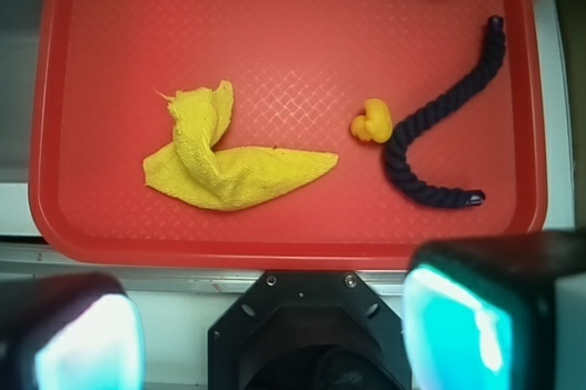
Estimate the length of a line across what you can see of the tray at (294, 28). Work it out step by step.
True size: about 40.0 cm
Opposite edges: (36, 86), (539, 86)
Apparent size = 539 - 36 = 503 px
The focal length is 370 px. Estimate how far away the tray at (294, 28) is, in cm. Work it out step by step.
Depth = focal length * true size / apparent size = 370 * 40.0 / 503 = 29.4 cm
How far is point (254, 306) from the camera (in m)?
0.26
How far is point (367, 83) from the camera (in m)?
0.29
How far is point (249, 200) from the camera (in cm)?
26.4
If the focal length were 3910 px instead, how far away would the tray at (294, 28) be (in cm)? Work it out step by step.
Depth = focal length * true size / apparent size = 3910 * 40.0 / 503 = 310.9 cm
